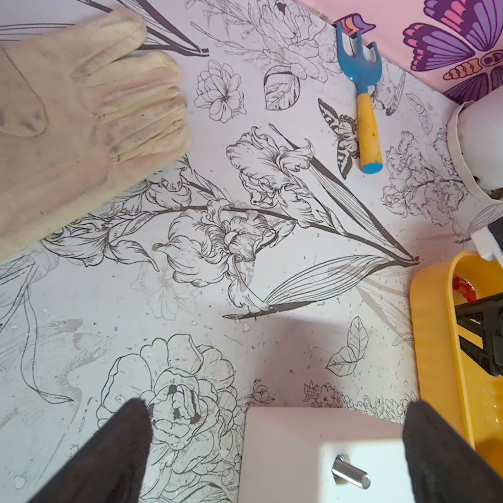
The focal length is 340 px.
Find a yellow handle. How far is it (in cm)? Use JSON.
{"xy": [372, 162], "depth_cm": 40.7}
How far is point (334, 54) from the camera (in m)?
0.454
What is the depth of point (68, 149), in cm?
26.1
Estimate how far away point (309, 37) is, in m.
0.438
